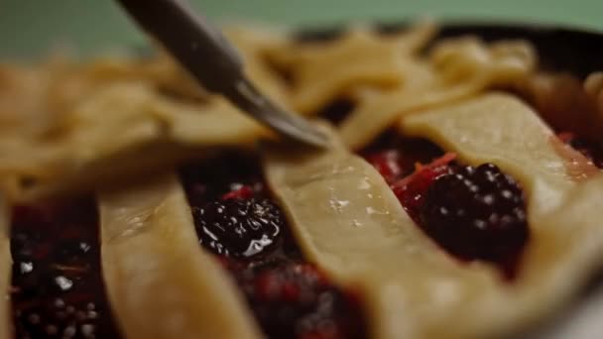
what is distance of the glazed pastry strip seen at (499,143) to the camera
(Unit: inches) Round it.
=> Around 10 inches
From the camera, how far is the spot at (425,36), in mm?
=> Around 320 millimeters
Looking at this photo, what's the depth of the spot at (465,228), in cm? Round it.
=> Around 22 centimeters
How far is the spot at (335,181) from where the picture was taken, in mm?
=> Around 243 millimeters
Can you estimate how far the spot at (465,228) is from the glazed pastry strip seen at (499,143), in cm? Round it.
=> Around 3 centimeters
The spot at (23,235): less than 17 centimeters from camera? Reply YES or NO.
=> NO
